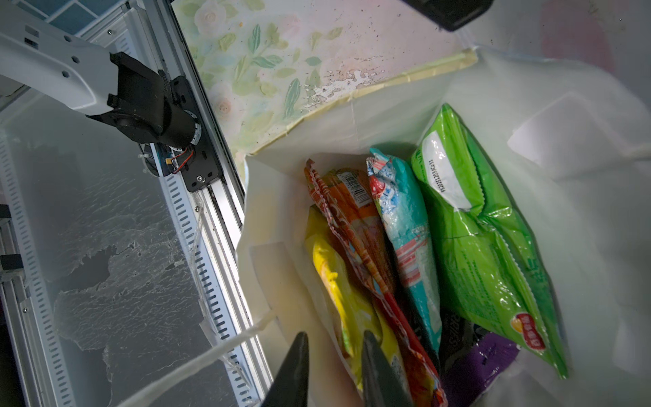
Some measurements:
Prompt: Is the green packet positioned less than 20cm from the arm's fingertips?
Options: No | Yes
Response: Yes

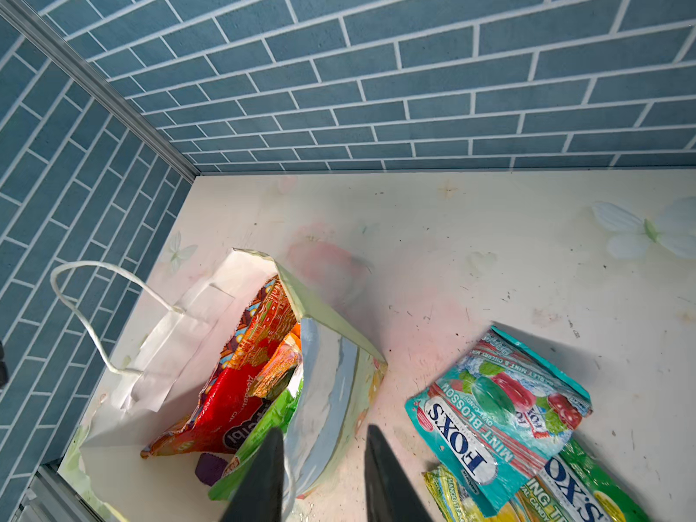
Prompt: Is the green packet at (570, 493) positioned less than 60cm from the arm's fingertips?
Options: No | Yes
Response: Yes

